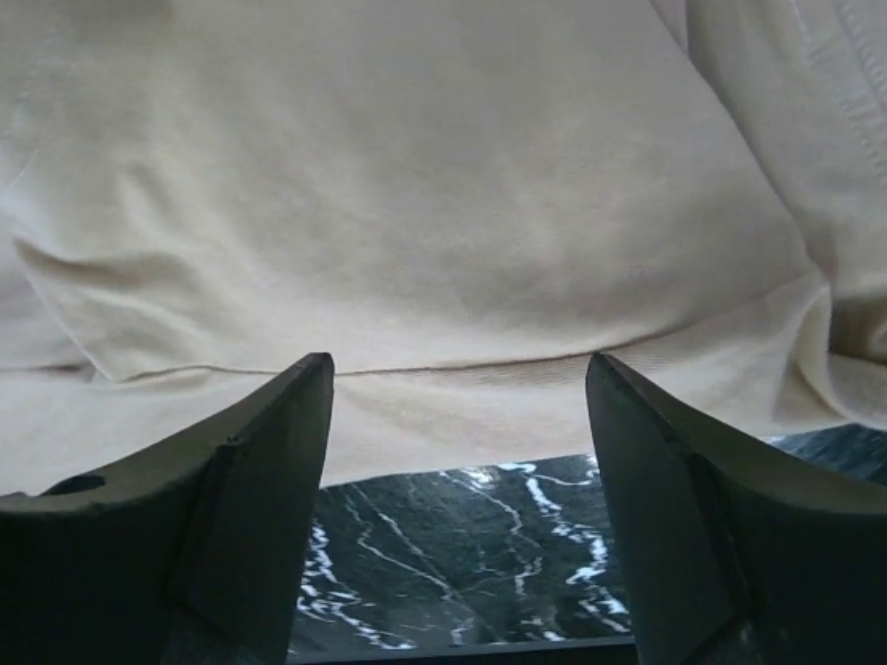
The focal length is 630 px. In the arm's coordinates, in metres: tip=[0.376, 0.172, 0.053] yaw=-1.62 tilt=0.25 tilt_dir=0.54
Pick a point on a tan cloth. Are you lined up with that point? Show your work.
Tan cloth: pixel (461, 147)
Spot straight below the gripper: (479, 270)
Gap right in the picture: about -0.005 m
Gap up in the picture: about 0.038 m
Picture right, in the arm's axes = (cos(yaw), sin(yaw)) = (cos(-1.62), sin(-1.62)) = (-0.049, -0.999)
Picture up, in the arm's axes = (-sin(yaw), cos(yaw)) = (0.999, -0.049)
Move = gap right * picture right + gap up * picture up = -0.005 * (-0.049, -0.999) + 0.038 * (0.999, -0.049) = (0.038, 0.003) m
Target = tip + move = (0.376, 0.172) + (0.038, 0.003) = (0.414, 0.175) m
Distance to move = sqrt(0.038^2 + 0.003^2) = 0.038 m
Lined up (within 0.02 m)? 0.038 >= 0.02, so no
